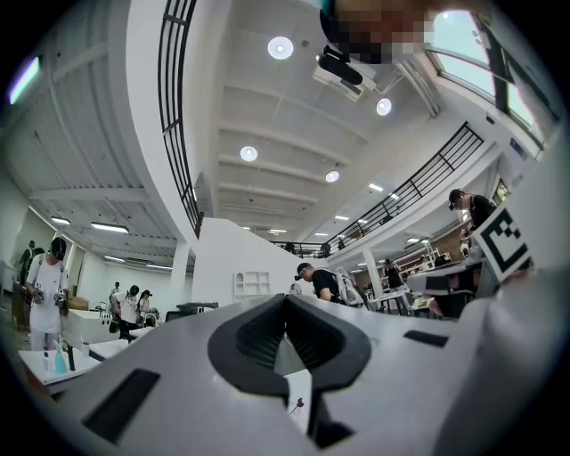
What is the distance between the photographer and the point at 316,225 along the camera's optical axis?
873.3cm

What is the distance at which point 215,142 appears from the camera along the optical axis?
4073mm

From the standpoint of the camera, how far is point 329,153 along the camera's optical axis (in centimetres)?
526.7

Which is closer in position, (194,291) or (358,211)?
(194,291)

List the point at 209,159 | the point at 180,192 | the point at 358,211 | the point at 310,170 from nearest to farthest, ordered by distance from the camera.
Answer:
the point at 180,192 → the point at 209,159 → the point at 310,170 → the point at 358,211

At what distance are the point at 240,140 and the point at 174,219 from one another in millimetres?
4186

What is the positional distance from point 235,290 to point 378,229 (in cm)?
516.9

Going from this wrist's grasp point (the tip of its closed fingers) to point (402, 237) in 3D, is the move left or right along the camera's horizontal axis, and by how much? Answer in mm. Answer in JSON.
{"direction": "right", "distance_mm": 4657}

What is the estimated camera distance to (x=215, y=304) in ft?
7.885

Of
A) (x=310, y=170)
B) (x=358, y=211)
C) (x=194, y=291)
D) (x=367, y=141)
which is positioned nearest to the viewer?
(x=194, y=291)

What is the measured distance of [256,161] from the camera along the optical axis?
554.4 cm

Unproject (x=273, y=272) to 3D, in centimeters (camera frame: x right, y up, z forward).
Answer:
(-34.3, -144.5, 412.2)

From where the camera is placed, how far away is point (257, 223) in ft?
31.628

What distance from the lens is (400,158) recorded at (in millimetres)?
4259

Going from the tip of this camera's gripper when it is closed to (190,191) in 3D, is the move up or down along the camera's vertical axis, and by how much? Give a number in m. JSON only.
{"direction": "up", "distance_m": 0.999}

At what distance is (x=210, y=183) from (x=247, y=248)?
3.028 meters

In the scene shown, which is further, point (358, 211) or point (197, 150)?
point (358, 211)

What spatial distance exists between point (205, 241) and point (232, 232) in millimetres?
918

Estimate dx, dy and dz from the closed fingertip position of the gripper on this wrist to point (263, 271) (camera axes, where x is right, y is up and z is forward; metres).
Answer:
(-0.673, -1.303, 3.908)

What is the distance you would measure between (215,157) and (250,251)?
3.951 metres

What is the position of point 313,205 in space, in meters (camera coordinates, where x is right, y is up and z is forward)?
(1.838, 1.437, 8.577)

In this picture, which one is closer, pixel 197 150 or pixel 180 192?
pixel 180 192

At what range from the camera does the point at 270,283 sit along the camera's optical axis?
388.6cm

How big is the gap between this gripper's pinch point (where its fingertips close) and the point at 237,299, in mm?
3951

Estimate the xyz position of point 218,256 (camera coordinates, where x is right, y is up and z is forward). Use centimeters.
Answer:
(-199.5, -89.6, 378.6)

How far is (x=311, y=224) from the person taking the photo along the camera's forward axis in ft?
30.227

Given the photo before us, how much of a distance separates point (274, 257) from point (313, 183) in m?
4.728
